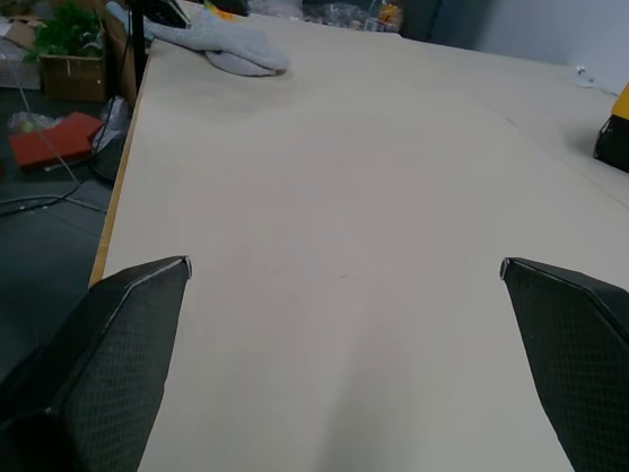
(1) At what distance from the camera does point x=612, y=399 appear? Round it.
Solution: 6cm.
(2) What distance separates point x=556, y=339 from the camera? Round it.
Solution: 8cm.
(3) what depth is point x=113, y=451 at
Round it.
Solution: 6cm.
